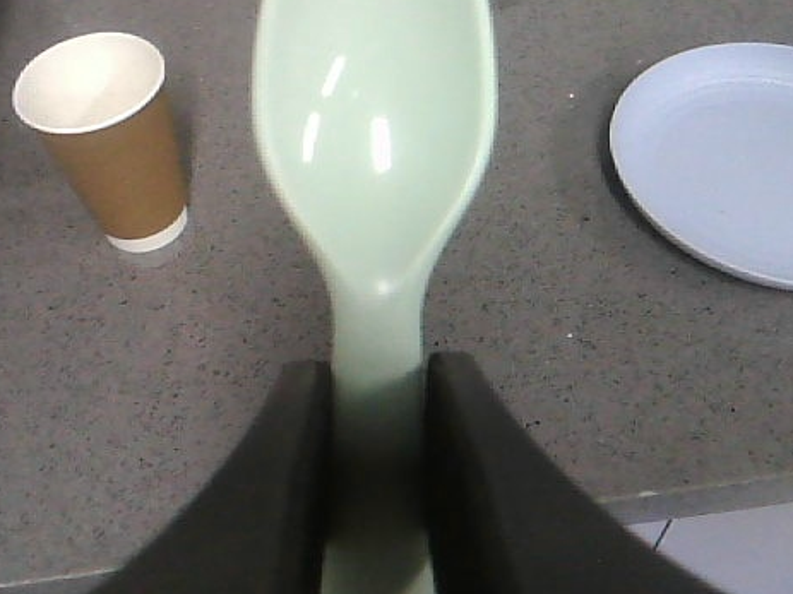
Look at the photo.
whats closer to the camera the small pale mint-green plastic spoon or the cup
The small pale mint-green plastic spoon
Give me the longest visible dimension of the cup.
14.1 centimeters
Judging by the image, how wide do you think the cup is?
7.4 centimeters
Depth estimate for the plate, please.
59.3 centimeters
